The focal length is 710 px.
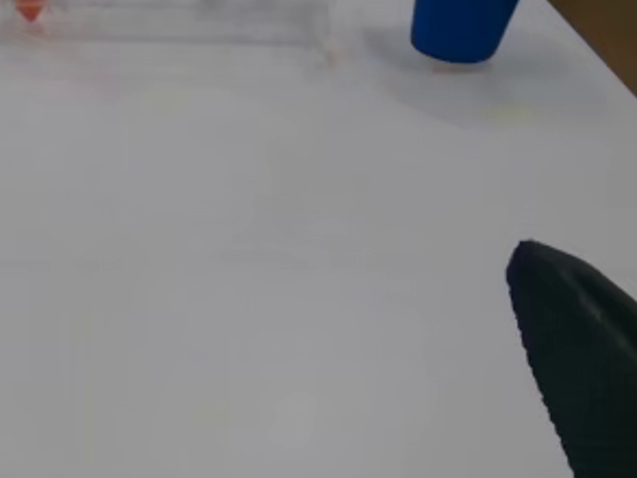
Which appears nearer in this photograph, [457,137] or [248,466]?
[248,466]

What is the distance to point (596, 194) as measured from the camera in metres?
0.42

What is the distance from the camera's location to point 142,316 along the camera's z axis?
0.30m

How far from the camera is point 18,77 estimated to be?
449mm

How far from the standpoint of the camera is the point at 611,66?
235.4cm

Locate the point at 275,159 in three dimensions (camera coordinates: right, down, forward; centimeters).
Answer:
(-2.6, -4.5, 41.2)

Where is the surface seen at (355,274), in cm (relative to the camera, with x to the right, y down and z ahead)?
(1.6, 1.7, 34.5)

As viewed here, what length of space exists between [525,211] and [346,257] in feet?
0.36

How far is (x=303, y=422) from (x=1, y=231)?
0.18 meters

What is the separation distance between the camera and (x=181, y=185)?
1.251 ft

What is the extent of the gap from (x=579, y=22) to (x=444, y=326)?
250.9 centimetres

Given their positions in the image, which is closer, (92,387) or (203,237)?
(92,387)

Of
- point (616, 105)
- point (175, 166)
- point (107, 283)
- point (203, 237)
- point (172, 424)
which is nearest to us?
point (172, 424)

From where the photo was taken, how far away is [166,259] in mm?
333

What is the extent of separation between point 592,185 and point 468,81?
0.402ft

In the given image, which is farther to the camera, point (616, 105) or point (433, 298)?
point (616, 105)

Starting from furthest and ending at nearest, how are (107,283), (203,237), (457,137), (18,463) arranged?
(457,137)
(203,237)
(107,283)
(18,463)

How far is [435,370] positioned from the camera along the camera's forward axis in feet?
1.00

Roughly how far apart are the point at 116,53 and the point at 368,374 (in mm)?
312

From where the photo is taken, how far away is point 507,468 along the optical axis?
27.5 centimetres

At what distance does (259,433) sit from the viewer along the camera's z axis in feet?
0.88

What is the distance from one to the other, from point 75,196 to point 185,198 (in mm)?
59

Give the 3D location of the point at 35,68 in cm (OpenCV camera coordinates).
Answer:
(-19.0, -11.6, 46.0)
